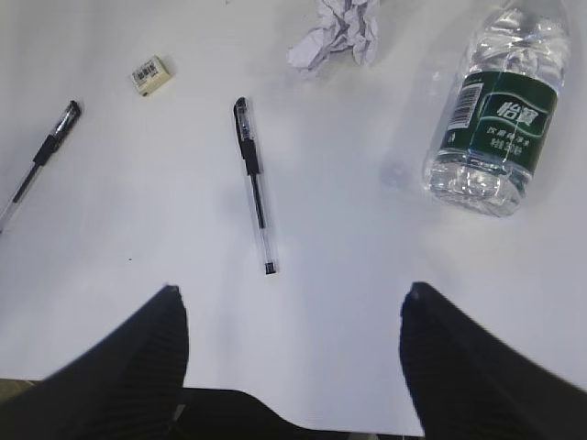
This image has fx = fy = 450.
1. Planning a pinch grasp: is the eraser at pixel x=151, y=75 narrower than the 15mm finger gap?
nope
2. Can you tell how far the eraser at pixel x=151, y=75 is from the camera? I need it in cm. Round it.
41cm
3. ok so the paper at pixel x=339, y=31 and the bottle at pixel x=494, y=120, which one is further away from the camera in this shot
the paper
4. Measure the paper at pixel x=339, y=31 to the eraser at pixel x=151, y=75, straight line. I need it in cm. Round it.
18cm
